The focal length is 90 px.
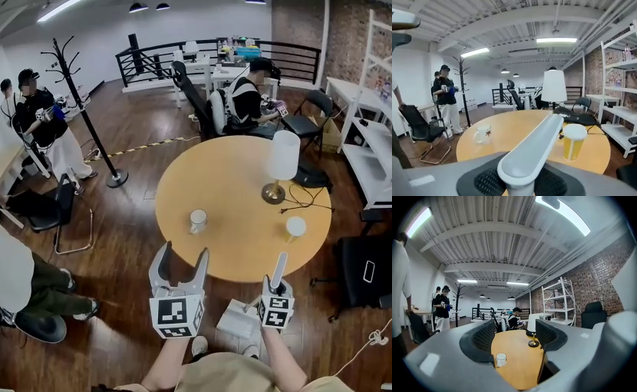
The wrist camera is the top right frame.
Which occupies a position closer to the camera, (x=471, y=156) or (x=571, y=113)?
(x=471, y=156)

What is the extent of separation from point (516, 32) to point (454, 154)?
3.725m

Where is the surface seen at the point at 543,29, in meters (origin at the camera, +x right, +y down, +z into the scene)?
(0.894, -2.268, 2.564)

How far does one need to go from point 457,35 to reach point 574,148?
348.7 centimetres

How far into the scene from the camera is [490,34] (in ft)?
9.279

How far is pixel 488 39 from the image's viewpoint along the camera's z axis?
3202 mm

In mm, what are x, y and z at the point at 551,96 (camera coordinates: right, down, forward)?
(192, -12, 460)

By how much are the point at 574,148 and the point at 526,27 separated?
3.342 metres

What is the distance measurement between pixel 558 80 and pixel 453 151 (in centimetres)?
189.3

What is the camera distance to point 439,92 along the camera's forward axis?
1522 mm

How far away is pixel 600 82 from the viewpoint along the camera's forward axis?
219.9 cm

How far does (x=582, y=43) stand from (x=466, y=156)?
401.2 centimetres

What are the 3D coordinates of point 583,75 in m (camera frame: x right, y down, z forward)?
(2.961, -1.038, 3.394)

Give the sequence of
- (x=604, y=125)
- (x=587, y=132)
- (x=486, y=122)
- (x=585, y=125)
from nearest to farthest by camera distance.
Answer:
1. (x=587, y=132)
2. (x=585, y=125)
3. (x=486, y=122)
4. (x=604, y=125)

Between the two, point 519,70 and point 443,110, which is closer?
point 443,110

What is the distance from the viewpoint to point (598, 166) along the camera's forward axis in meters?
0.197

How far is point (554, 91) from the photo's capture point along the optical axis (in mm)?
453

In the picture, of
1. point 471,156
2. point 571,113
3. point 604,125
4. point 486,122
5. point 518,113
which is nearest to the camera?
point 471,156

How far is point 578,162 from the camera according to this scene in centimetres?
24.8

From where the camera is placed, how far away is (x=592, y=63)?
254.7 centimetres

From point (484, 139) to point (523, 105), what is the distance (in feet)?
4.052

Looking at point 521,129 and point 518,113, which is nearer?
point 521,129

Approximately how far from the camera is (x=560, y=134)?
0.477m
